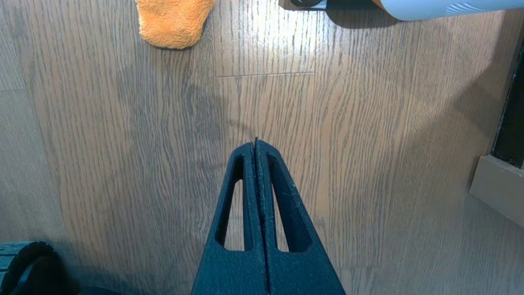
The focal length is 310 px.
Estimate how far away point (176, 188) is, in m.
0.463
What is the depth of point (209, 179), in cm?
45.8
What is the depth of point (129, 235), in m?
0.492
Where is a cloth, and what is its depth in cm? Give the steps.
Pixel: (173, 15)
Opposite edges: (138, 19), (206, 19)
Span in pixels = 206 - 138 = 68 px
Real span ≈ 8.1 cm
Depth = focal length · real span / span in pixels = 310 · 8.1 / 68 = 36.9 cm
